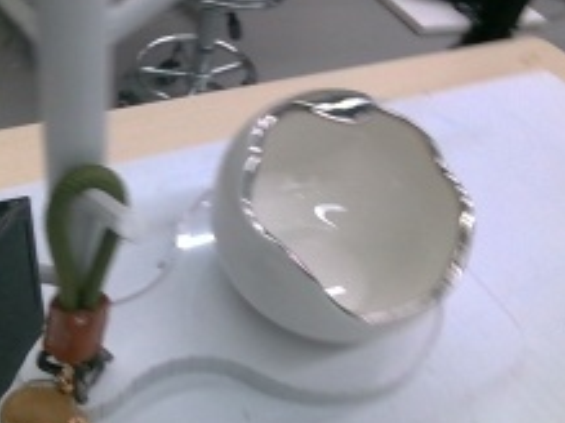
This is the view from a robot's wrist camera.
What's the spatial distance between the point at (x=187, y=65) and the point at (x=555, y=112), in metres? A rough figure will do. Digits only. 1.13
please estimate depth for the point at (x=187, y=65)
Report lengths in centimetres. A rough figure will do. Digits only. 153
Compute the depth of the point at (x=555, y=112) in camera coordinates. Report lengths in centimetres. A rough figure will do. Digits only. 59
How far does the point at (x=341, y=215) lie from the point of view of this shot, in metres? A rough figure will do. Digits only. 0.33
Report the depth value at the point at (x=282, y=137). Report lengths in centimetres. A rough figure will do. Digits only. 30
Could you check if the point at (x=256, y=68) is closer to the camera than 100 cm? No.
